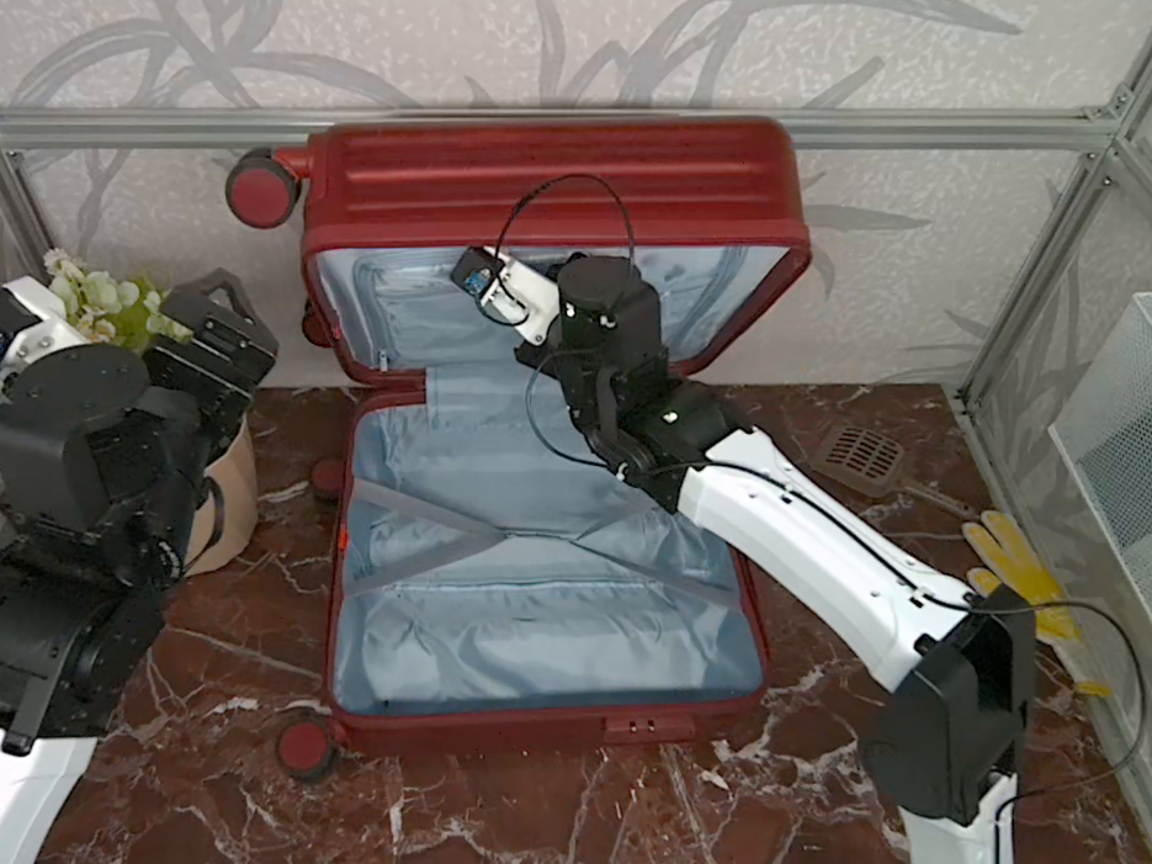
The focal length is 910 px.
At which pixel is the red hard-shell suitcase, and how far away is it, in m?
(490, 552), 0.953 m
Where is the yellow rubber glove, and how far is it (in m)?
(1014, 567), 1.054 m
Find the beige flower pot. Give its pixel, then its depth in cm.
(224, 508), 54.1 cm
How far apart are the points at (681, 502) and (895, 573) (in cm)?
14.2
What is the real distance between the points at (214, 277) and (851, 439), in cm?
86.8
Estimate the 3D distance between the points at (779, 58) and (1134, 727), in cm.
80.4
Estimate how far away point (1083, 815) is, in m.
0.876
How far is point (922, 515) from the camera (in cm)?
110.5
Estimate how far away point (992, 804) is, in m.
0.560
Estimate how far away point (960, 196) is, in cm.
106.2
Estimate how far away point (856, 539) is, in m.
0.547
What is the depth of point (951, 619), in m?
0.515
